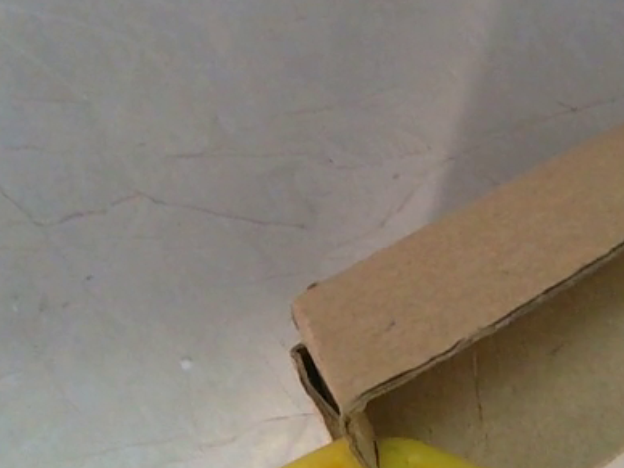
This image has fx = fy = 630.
What distance separates pixel (253, 423) from the camera? (Unit: metres)
0.225
how far pixel (586, 118) from pixel (185, 158)
(Unit: metres)
0.154
Guess how far pixel (586, 118) is from the lens. (Unit: metres)
0.239
Pixel (229, 462) is how far from the camera? (Unit: metres)
0.224
